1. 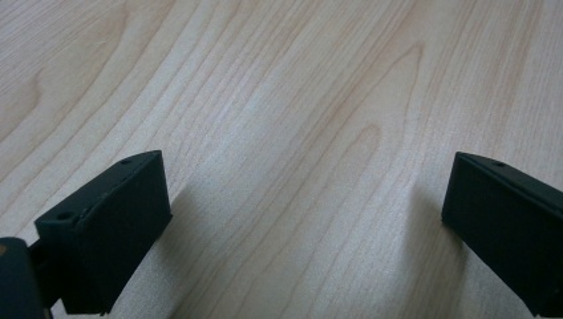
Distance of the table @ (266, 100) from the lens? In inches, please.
About 4.5 inches.
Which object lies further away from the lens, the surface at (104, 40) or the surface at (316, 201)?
The surface at (104, 40).
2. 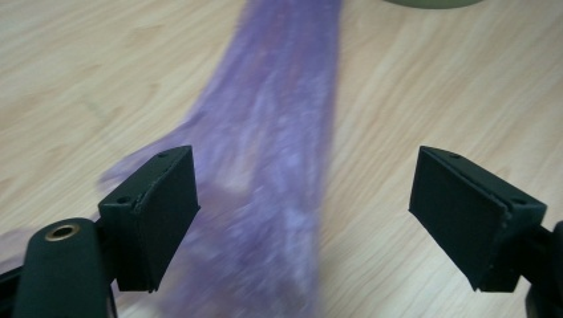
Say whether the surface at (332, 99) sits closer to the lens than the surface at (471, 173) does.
No.
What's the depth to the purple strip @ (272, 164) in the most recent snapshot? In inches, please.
About 7.4 inches.
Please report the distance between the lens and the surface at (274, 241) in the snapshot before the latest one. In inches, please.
About 3.6 inches.
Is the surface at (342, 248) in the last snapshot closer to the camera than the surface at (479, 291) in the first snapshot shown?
No.
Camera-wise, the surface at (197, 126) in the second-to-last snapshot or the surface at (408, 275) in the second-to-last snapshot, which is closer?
The surface at (408, 275) in the second-to-last snapshot.
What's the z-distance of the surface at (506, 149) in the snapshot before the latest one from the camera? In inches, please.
About 4.2 inches.
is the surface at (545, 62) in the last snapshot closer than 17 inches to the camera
Yes.
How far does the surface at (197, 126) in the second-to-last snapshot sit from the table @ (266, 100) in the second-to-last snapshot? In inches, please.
About 1.1 inches.
